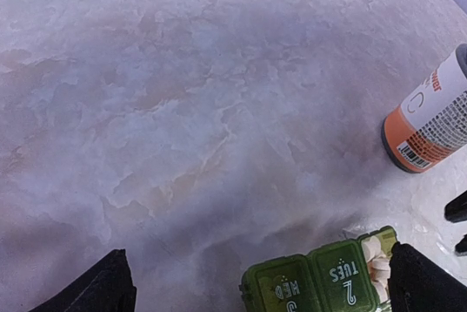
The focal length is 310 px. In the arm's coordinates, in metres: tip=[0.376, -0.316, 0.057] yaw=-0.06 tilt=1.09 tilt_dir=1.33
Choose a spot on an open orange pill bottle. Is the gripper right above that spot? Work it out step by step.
Open orange pill bottle: at (451, 111)
Where the gripper would land: (240, 274)
Error right in the picture ≈ 0.117 m
Error up in the picture ≈ 0.077 m
Picture right, in the arm's axes = (cos(yaw), sin(yaw)) = (cos(-0.06), sin(-0.06)) = (0.998, -0.060)
Picture up, in the arm's axes = (-sin(yaw), cos(yaw)) = (0.060, 0.998)
Move = error right × picture right + error up × picture up = 0.117 × (0.998, -0.060) + 0.077 × (0.060, 0.998) = (0.121, 0.070) m
Goal = tip + move = (0.376, -0.316) + (0.121, 0.070) = (0.497, -0.246) m
Distance to move = √(0.121² + 0.070²) = 0.140 m
Lined up (within 0.02 m)? 0.140 ≥ 0.02, so no
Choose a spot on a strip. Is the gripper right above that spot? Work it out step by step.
Strip: at (321, 288)
Where the gripper would land: (240, 274)
Error right in the picture ≈ 0.035 m
Error up in the picture ≈ -0.007 m
Picture right, in the arm's axes = (cos(yaw), sin(yaw)) = (cos(-0.06), sin(-0.06)) = (0.998, -0.060)
Picture up, in the arm's axes = (-sin(yaw), cos(yaw)) = (0.060, 0.998)
Move = error right × picture right + error up × picture up = 0.035 × (0.998, -0.060) + (-0.007) × (0.060, 0.998) = (0.035, -0.009) m
Goal = tip + move = (0.376, -0.316) + (0.035, -0.009) = (0.411, -0.325) m
Distance to move = √(0.035² + (-0.009)²) = 0.036 m
Lined up (within 0.02 m)? 0.036 ≥ 0.02, so no
